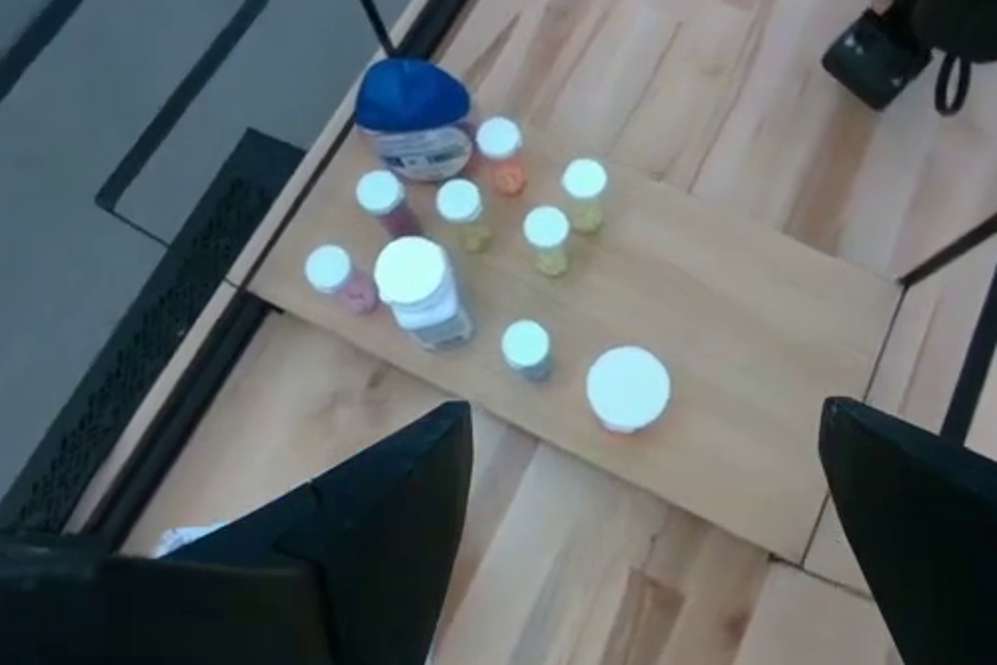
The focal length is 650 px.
If the image's left-right axis were kept as is, which side of the blue bottle at <413, 107> would the white cap at <627, 381> be on: left or right?

Right.

Hooking the small pink bottle at <333, 277> and towing it rightward across the picture would take it which way, toward the centre or away from the centre?

Toward the centre.

Which edge of the photo, right or left, is the small pink bottle at <333, 277> farther from?

Right.

In the image, which direction should the blue bottle at <413, 107> be nudged to increase its distance from the white cap at <627, 381>, left or right?

Left.

